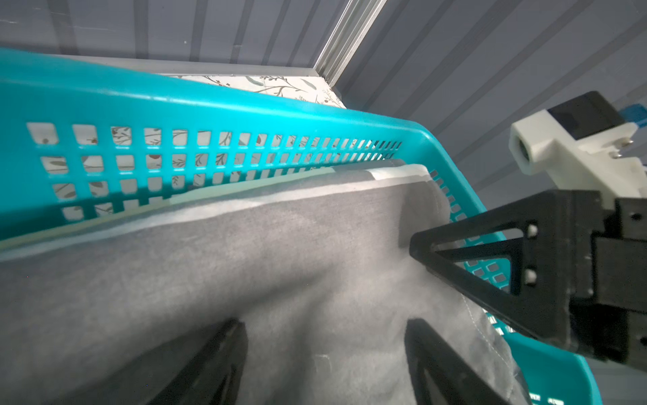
For the fingertips to be even with the teal basket at (113,138), the arm must advance 33 millimeters.
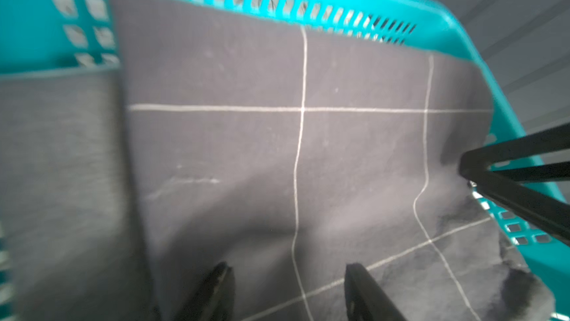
For the fingertips to be even with the teal basket at (40,18), the arm must advance 43 millimeters.
